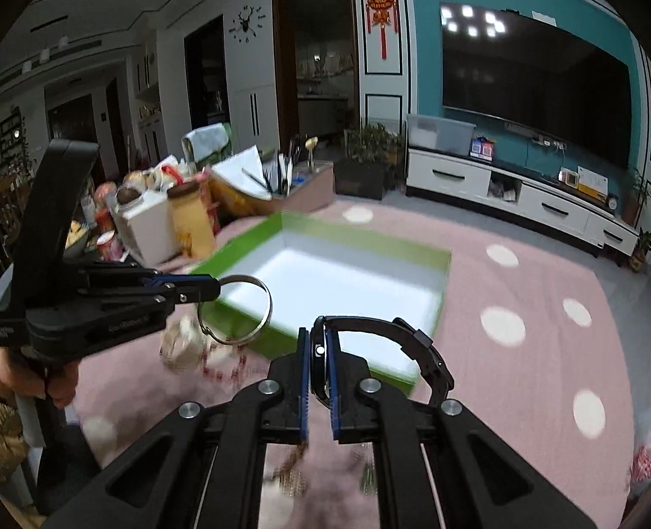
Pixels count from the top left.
[request] How far away from the viewer does point <294, 245> sit?
[reply] 1.5 feet
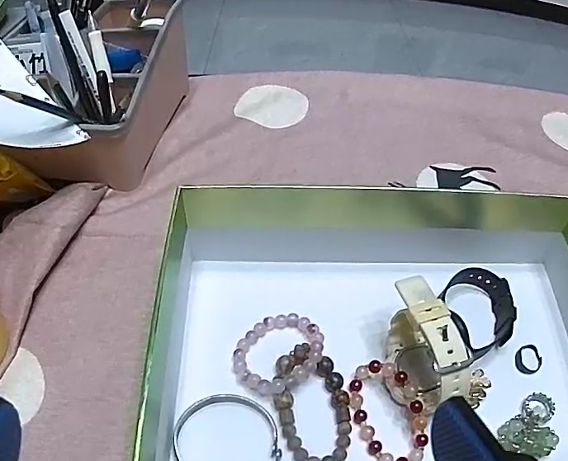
[request] How far away from the viewer does point <538, 359> sit?
[reply] 1.0 feet
